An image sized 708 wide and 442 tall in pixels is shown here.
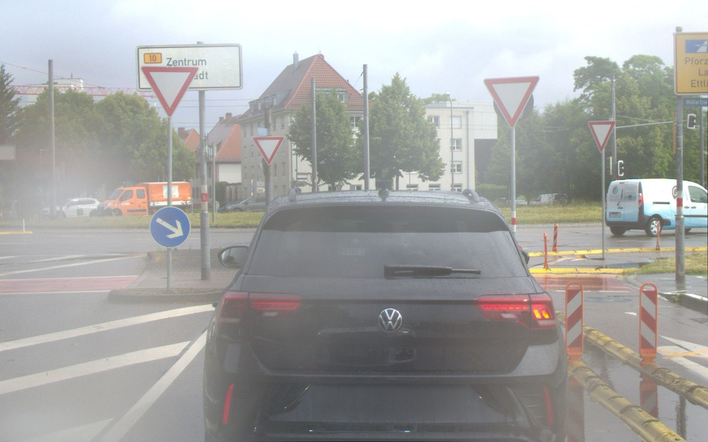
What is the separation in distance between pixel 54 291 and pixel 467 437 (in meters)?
16.1

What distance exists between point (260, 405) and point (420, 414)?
28.4 inches

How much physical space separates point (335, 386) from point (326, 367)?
0.10m

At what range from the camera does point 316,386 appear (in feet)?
18.8

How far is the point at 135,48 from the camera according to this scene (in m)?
22.0

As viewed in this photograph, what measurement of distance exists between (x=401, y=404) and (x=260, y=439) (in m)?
0.66

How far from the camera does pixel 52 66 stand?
21.8 meters

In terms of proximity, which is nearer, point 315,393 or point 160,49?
point 315,393

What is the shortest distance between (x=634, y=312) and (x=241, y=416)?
617 cm

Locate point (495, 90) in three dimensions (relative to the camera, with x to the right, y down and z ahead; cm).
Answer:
(207, -180, 1819)

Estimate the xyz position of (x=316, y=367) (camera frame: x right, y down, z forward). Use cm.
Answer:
(-16, 68, 570)

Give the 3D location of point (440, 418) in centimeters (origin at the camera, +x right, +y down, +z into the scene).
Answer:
(39, 88, 556)

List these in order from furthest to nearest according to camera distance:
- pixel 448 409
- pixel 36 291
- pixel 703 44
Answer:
1. pixel 703 44
2. pixel 36 291
3. pixel 448 409

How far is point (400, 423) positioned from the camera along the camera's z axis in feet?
18.5

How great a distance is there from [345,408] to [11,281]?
19.9 metres

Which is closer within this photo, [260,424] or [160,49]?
[260,424]

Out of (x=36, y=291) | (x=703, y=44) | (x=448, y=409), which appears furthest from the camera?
(x=703, y=44)

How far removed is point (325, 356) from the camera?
5.66 metres

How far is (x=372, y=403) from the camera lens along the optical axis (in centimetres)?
562

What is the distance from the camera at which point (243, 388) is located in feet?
18.7

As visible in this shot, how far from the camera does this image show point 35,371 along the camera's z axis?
1124cm

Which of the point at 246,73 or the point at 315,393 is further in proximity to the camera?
the point at 246,73

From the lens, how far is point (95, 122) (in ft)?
58.4
